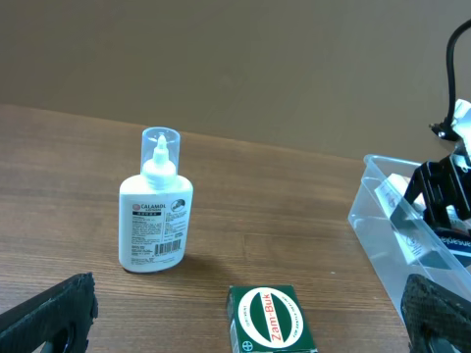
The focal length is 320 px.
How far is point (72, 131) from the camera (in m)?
0.519
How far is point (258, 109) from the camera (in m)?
0.604
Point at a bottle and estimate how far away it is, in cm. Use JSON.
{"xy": [155, 191], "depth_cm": 26.2}
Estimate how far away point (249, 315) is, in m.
0.262
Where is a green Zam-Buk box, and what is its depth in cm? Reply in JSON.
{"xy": [266, 318], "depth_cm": 26.3}
